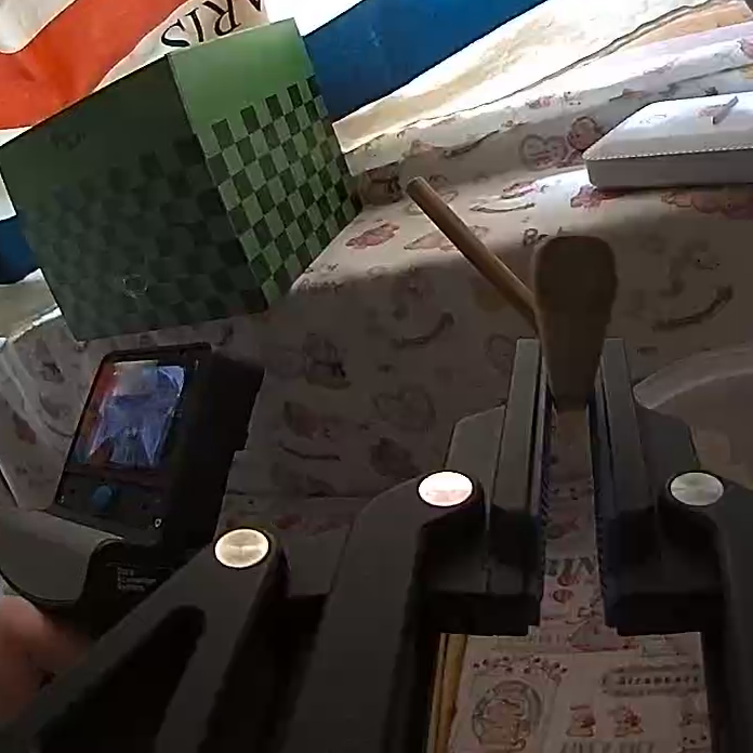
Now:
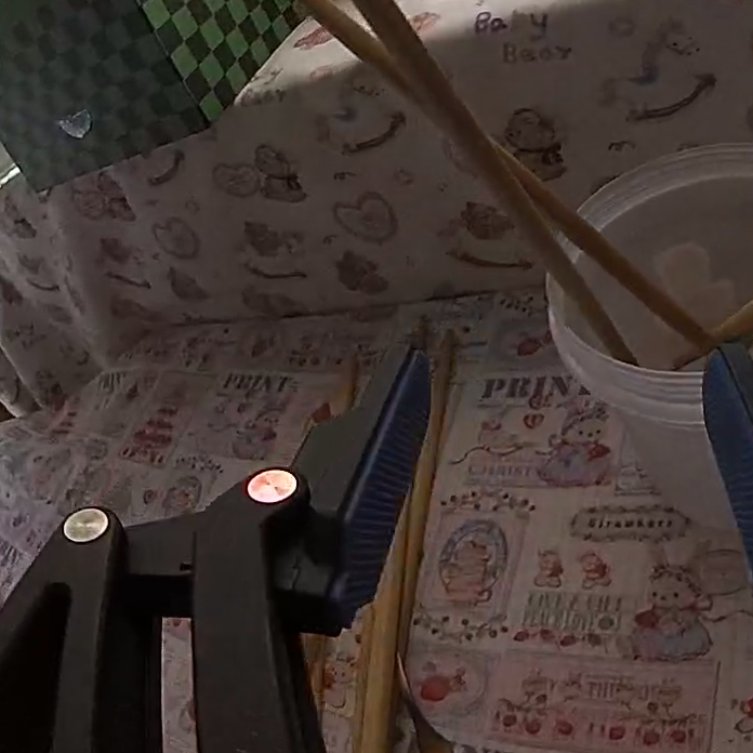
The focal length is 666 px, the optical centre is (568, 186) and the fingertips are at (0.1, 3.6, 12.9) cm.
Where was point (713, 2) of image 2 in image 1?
[732, 222]
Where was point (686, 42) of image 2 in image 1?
[708, 258]
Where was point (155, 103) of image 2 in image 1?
[216, 279]
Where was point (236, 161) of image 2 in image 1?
[284, 344]
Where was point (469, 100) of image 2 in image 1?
[526, 290]
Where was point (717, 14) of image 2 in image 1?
[736, 232]
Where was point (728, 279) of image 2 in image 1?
[744, 463]
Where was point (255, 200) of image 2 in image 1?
[298, 383]
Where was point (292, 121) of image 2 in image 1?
[344, 313]
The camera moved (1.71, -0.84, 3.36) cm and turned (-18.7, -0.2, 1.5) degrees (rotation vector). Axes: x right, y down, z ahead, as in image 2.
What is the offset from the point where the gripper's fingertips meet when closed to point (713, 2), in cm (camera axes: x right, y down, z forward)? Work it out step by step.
In image 1: (732, 222)
Lens distortion: too large to triangulate
Depth by eye ~ 23.8 cm
Right of the camera ~ 5.4 cm
Down from the camera ~ -6.9 cm
From the fingertips = (right, down, depth) - fingertips = (5.4, -6.9, 23.8) - (0.1, 3.6, 12.9) = (5.3, -10.5, 10.9) cm
Between the fingers? no
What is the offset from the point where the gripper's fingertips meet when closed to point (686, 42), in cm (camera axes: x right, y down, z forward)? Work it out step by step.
In image 1: (708, 258)
Lens distortion: small
With the camera's turn undone = (708, 258) rotated by (18.7, 0.2, -1.5) degrees = (712, 34)
Disparity in x = 712 - 686 = 26 px
Pixels from centre = 712 - 568 = 144 px
Depth = (focal length * move right - pixels from centre * move ahead) / disparity = (666 * 1.71 - 144 * 3.36) / 26 = (1138.86 - 483.84) / 26 = 655.02 / 26 = 25.2 cm
Right of the camera ~ 4.6 cm
Down from the camera ~ -5.6 cm
From the fingertips = (right, down, depth) - fingertips = (4.6, -5.6, 25.2) - (0.1, 3.6, 12.9) = (4.5, -9.2, 12.3) cm
Between the fingers? no
